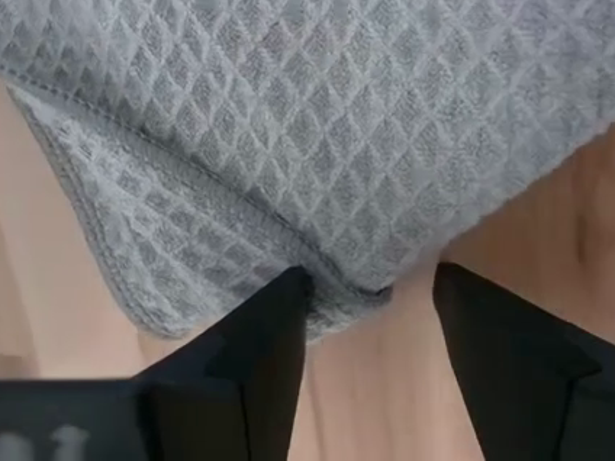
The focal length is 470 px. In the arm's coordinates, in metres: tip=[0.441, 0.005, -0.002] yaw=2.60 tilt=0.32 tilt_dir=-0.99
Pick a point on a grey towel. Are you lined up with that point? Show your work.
Grey towel: pixel (299, 97)
Where the gripper would land: (370, 286)
Error right in the picture ≈ -0.013 m
Error up in the picture ≈ 0.043 m
Picture right, in the arm's axes = (cos(yaw), sin(yaw)) = (cos(2.60), sin(2.60)) = (-0.857, 0.516)
Picture up, in the arm's axes = (-sin(yaw), cos(yaw)) = (-0.516, -0.857)
Move = error right × picture right + error up × picture up = -0.013 × (-0.857, 0.516) + 0.043 × (-0.516, -0.857) = (-0.011, -0.044) m
New position = tip + move = (0.441, 0.005) + (-0.011, -0.044) = (0.430, -0.039) m
Length of the move = √((-0.011)² + (-0.044)²) = 0.045 m
Lined up (within 0.02 m)? 0.045 ≥ 0.02, so no
